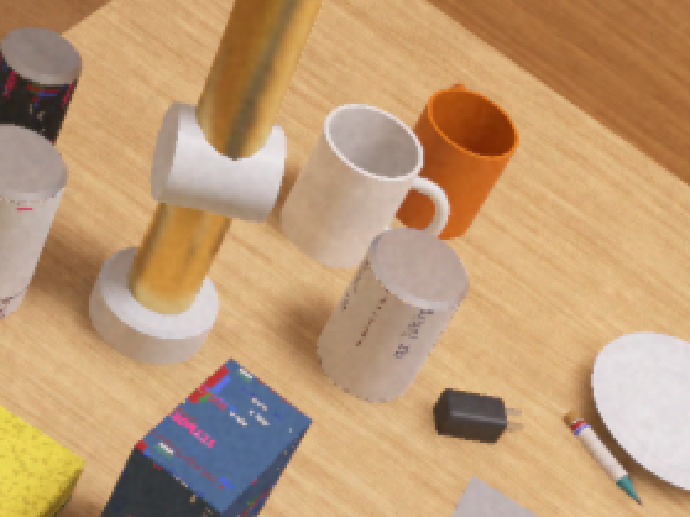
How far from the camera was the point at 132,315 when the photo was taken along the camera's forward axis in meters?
1.216

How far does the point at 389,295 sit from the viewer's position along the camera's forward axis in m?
1.219

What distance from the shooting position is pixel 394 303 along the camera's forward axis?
4.003 ft

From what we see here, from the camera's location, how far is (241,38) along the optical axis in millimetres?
1091

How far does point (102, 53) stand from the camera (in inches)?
56.66

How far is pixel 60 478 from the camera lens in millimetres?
1100

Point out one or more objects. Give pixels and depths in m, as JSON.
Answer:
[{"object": "mug", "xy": [453, 164], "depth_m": 1.384}]

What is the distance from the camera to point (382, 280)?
1.220 meters

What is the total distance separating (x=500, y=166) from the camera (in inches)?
54.98
